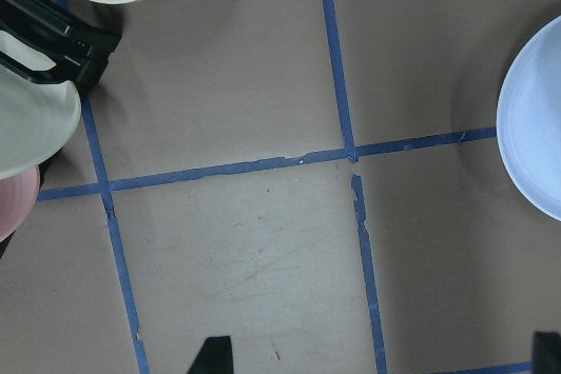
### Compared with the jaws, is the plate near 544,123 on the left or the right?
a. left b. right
b

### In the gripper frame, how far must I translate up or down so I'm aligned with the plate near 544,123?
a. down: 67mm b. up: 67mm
b

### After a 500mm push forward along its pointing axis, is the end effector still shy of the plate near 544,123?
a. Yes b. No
b

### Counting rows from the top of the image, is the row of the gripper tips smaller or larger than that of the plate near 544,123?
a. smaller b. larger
b

